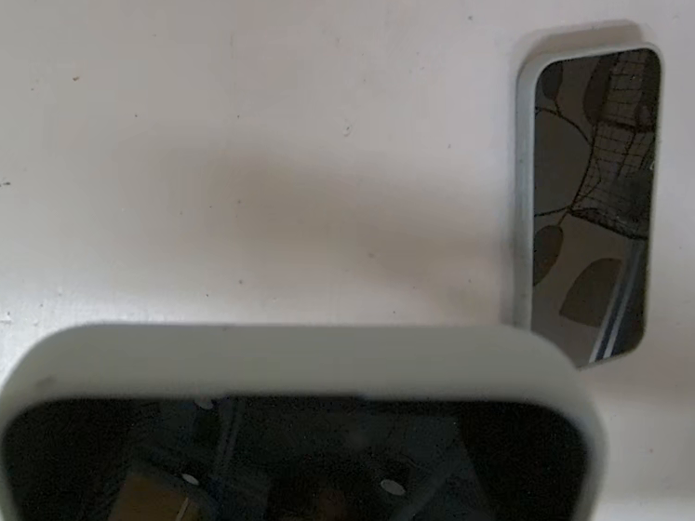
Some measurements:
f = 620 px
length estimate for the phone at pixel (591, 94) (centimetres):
15
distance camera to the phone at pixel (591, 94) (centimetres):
28
